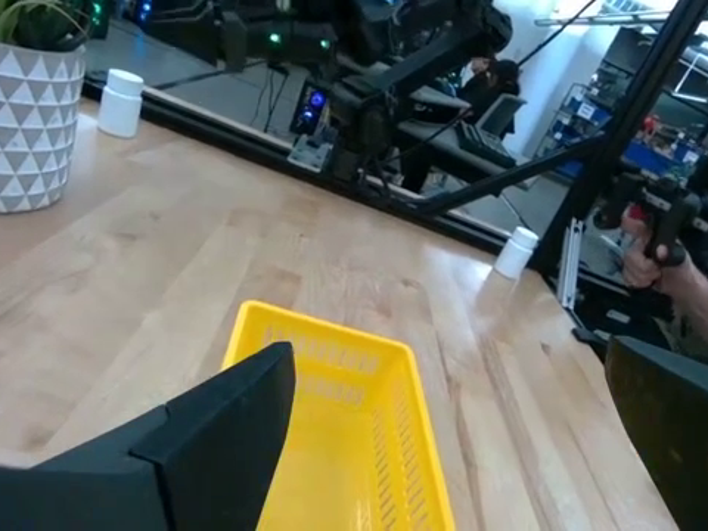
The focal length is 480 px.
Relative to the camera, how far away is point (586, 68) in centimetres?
374.4

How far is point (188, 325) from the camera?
35.1 centimetres

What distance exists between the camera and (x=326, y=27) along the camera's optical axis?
571 mm

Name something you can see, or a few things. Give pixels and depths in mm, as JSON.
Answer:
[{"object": "basket", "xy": [348, 413], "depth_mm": 323}]

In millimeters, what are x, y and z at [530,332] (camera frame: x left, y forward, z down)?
(-211, 550, 80)

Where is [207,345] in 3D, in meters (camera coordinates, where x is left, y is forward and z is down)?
(0.099, 0.339, 0.055)

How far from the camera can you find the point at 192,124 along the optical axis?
70.8cm

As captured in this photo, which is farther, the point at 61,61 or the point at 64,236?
the point at 64,236

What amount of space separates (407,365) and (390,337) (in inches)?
5.18

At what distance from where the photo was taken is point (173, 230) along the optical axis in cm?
46.0

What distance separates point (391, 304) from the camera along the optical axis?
0.490 metres

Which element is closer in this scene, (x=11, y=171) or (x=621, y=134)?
(x=11, y=171)

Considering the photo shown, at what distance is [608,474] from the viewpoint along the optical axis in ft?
1.200

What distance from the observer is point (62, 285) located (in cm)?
34.2

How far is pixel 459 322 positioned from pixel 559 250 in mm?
339

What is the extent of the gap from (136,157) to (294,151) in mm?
250

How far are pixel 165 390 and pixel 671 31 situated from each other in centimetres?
75.3

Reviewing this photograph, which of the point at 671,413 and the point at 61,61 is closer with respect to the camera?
the point at 671,413
